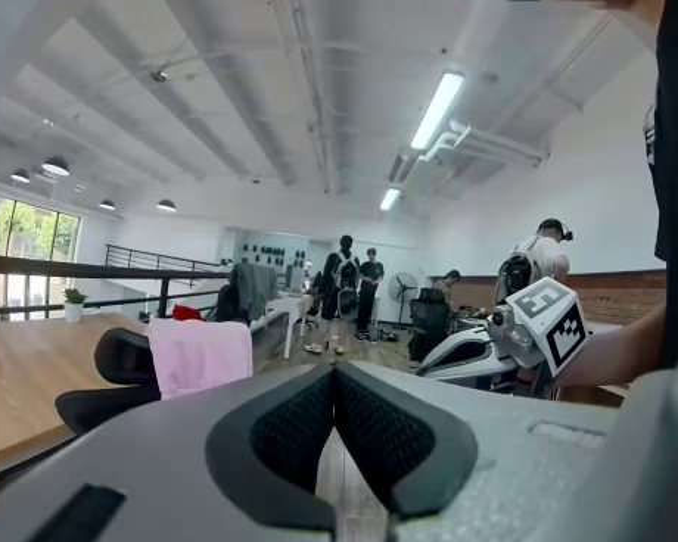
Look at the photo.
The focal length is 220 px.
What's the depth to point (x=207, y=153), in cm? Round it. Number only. 447
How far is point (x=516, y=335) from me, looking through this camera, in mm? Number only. 207
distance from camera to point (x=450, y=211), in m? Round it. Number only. 4.60
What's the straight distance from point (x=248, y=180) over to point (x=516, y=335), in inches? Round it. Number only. 254
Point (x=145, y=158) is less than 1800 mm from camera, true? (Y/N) N
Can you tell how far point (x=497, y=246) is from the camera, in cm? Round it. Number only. 299
